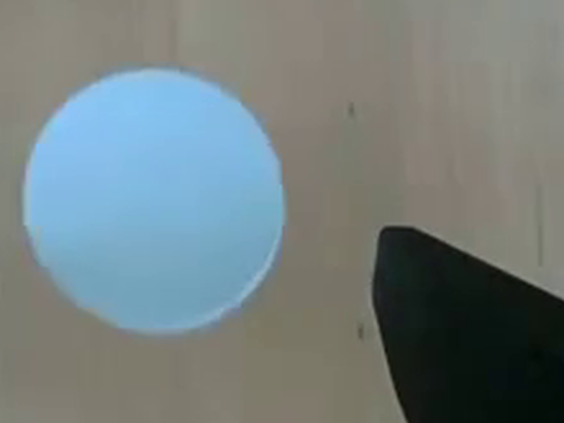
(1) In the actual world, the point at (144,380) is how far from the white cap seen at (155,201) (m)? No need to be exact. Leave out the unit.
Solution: 0.08
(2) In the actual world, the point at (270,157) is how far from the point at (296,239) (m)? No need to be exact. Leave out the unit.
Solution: 0.07
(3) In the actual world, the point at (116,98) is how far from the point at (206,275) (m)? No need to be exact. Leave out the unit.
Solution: 0.03
